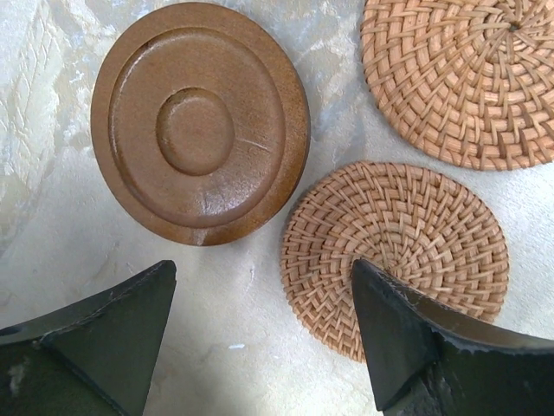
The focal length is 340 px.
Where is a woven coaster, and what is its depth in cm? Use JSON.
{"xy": [402, 217], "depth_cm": 14.6}
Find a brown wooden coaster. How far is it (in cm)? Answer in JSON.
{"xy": [201, 119], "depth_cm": 15.9}
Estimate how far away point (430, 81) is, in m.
0.136
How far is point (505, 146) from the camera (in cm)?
13.3
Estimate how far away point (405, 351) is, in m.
0.087
